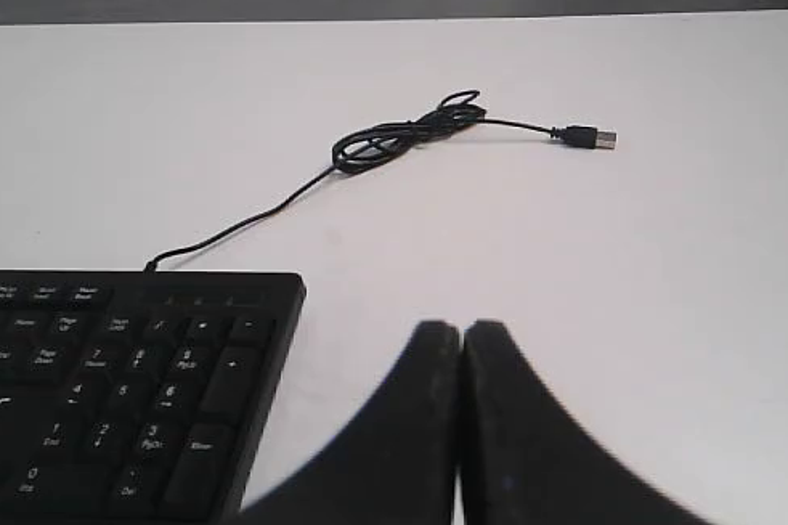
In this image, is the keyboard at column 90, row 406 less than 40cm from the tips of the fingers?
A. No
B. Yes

B

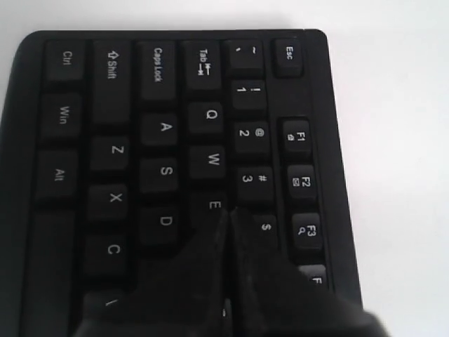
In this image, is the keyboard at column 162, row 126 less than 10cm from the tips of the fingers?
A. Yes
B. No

A

